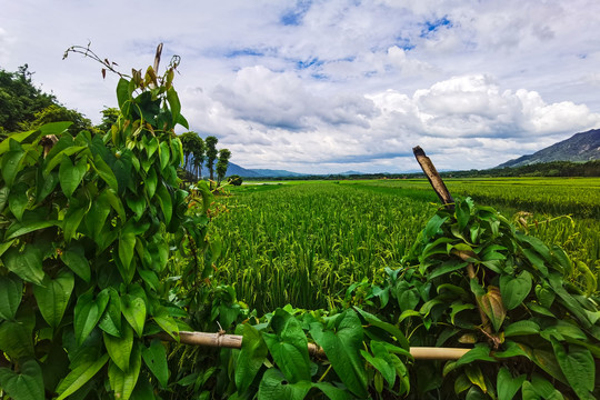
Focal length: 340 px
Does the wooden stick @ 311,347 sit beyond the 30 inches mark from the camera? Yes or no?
yes
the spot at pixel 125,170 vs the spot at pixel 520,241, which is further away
spot at pixel 520,241
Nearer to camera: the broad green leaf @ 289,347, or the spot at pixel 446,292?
broad green leaf @ 289,347
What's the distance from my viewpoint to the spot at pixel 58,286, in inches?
34.9
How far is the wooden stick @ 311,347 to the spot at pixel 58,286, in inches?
28.0
